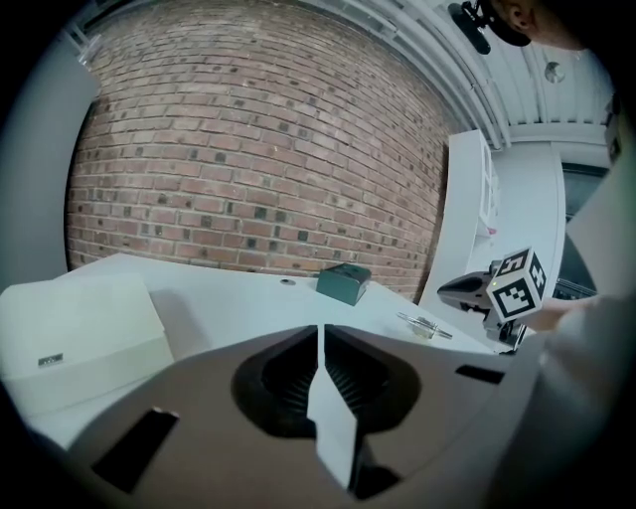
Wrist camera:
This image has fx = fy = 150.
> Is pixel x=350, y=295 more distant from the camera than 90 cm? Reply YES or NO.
NO
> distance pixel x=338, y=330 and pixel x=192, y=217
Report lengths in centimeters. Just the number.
60.5
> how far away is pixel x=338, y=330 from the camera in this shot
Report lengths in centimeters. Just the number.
9.3
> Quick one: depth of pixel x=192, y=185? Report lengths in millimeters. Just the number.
410
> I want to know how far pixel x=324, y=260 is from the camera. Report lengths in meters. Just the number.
0.670
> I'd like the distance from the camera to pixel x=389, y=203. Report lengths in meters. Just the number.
0.736
